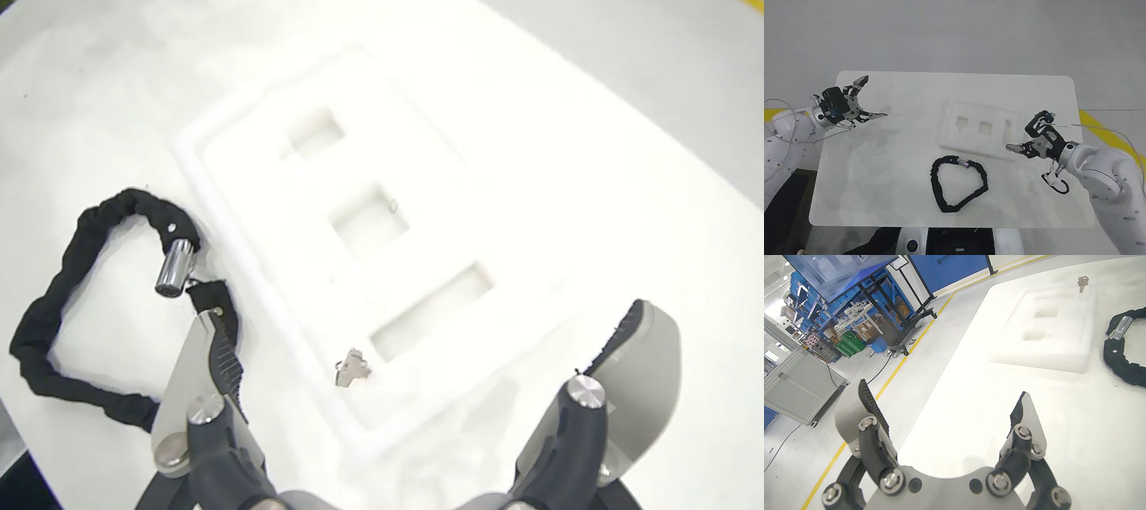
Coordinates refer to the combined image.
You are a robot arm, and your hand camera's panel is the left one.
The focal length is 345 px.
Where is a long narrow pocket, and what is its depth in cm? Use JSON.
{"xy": [431, 314], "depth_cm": 25.0}
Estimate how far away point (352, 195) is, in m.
0.271
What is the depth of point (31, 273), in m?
0.311
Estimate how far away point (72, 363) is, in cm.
29.1
